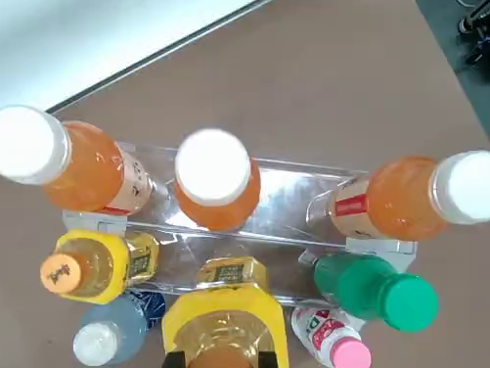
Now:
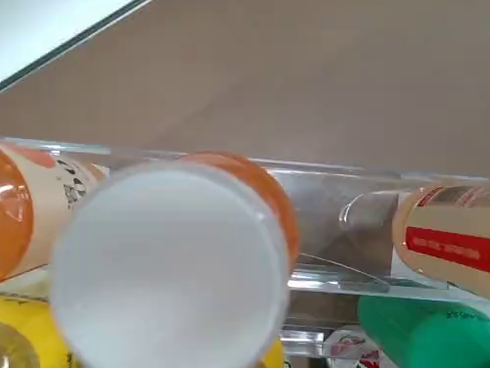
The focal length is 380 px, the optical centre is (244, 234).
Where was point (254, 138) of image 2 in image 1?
hidden
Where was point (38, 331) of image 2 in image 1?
[113, 247]
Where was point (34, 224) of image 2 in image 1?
[124, 179]
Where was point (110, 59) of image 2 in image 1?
[136, 93]
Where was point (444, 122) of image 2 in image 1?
[382, 147]
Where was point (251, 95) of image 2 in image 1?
[240, 123]
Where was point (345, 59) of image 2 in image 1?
[309, 99]
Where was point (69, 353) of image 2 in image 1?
[127, 264]
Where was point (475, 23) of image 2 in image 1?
[402, 78]
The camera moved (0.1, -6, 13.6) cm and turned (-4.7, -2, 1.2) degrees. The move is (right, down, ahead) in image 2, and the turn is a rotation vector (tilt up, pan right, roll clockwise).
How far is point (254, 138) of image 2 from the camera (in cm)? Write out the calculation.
Match in image 1: hidden, so can't triangulate
Depth ≈ 43.3 cm
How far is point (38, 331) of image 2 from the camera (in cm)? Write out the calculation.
Match in image 1: (113, 247)
Lens distortion: small
Without the rotation = (113, 247) rotated by (4.7, 2, -1.2) degrees = (128, 218)
Disparity in y = 218 - 331 = -113 px
Pixels from centre = 218 - 234 = -16 px
Depth = (focal length × move down - pixels from centre × move ahead) / disparity = (380 × (-6) - (-16) × 13.6) / (-113) = (-2280 - (-217.6)) / (-113) = -2062.4 / (-113) = 18.3 cm
